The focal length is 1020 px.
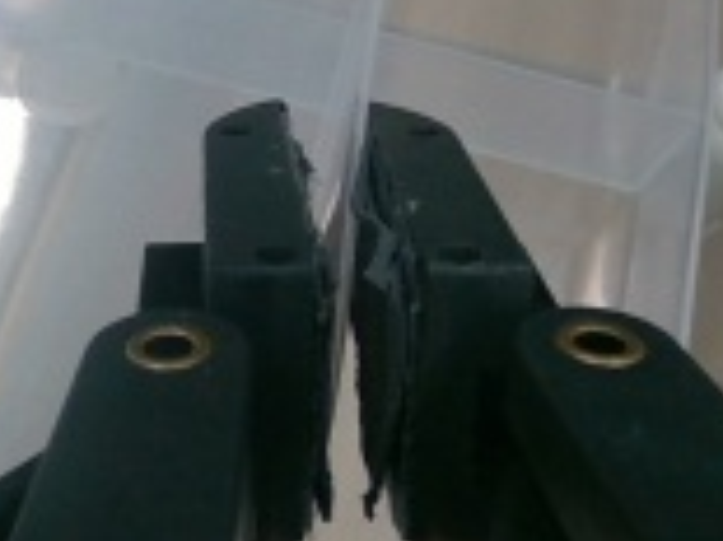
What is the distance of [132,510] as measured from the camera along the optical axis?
0.06m

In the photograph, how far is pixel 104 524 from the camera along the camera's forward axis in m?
0.06

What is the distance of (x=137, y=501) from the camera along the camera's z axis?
61 millimetres

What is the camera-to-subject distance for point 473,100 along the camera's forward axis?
1.102ft

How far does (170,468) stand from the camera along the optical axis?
0.209 ft

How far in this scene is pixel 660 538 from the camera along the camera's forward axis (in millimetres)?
59

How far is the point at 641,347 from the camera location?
79mm

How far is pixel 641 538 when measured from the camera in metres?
0.06
